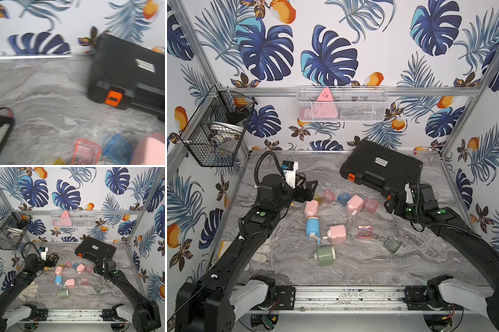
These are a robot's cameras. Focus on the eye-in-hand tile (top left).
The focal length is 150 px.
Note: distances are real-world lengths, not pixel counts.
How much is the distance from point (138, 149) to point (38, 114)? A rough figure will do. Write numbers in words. twenty-five centimetres
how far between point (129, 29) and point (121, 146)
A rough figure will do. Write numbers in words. forty-five centimetres
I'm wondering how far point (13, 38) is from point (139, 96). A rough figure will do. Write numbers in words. forty-two centimetres
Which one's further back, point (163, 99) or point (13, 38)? point (13, 38)
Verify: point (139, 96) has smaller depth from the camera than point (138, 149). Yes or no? no
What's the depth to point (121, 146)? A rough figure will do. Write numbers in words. thirty-seven centimetres
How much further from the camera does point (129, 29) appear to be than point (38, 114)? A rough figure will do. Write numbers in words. twenty-three centimetres
